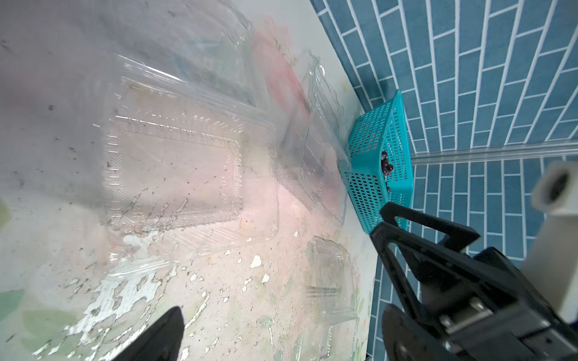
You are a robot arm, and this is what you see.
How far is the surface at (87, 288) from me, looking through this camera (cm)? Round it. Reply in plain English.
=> From the viewpoint of this photo, the surface at (87, 288) is 16 cm away.
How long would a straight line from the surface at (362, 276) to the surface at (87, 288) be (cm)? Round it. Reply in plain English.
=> The surface at (362, 276) and the surface at (87, 288) are 65 cm apart.
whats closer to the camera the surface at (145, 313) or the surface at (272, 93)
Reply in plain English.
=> Of the surface at (145, 313) and the surface at (272, 93), the camera is closer to the surface at (145, 313).
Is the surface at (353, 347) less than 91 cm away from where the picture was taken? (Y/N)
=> Y
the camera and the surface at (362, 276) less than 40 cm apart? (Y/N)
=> N
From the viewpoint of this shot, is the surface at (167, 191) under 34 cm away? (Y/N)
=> Y
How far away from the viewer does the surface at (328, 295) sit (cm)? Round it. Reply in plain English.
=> The surface at (328, 295) sits 47 cm from the camera.
